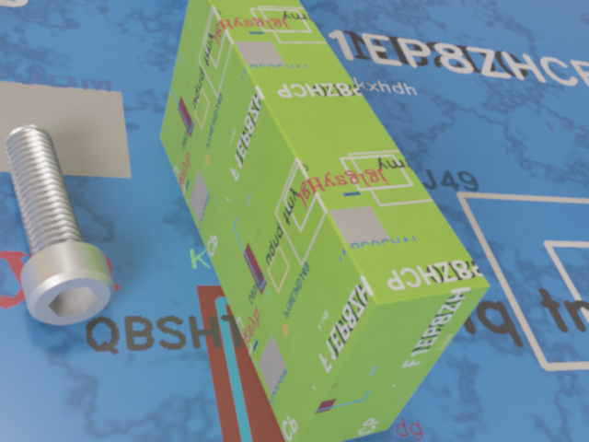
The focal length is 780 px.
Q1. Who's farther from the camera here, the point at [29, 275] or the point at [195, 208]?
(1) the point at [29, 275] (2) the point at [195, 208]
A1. 2

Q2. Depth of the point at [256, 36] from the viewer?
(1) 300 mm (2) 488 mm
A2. 1

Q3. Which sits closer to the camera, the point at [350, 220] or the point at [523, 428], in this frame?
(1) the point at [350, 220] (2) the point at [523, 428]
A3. 1

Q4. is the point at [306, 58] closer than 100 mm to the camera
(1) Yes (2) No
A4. 2

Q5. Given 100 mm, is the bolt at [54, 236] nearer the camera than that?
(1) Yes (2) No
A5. 2

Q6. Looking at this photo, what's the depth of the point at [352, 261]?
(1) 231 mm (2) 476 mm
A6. 1

